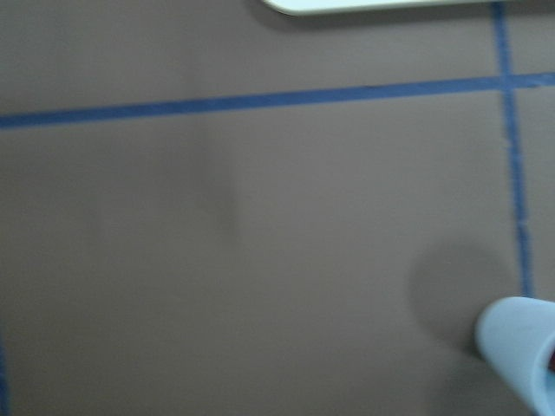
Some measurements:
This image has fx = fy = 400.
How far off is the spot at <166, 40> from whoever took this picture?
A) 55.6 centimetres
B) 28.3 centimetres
B
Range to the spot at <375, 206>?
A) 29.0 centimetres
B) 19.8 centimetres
A
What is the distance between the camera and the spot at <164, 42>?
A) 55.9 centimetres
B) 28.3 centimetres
B
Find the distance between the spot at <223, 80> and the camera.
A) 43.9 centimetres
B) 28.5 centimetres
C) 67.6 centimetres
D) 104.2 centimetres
B
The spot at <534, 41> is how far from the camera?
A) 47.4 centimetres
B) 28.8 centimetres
B
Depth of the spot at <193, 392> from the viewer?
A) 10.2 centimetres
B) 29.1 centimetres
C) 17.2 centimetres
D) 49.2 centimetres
B
